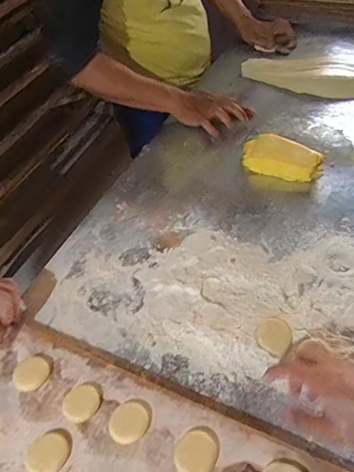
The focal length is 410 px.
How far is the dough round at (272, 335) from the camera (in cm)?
57.4
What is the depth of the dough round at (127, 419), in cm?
50.3
